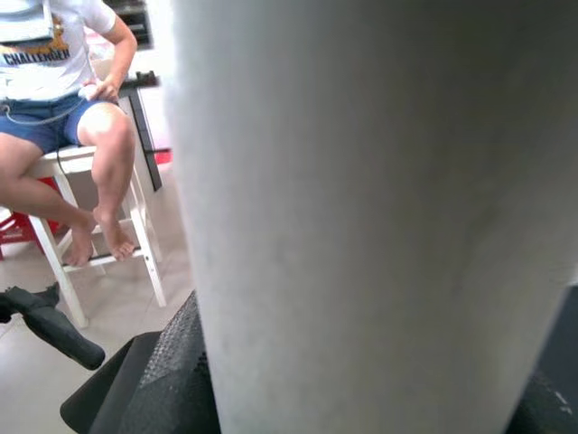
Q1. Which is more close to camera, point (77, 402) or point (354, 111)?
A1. Point (354, 111)

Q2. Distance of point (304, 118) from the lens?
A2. Approximately 1.9 inches

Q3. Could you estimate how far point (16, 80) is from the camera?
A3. Approximately 41.6 inches

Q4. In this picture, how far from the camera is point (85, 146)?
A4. Approximately 43.1 inches

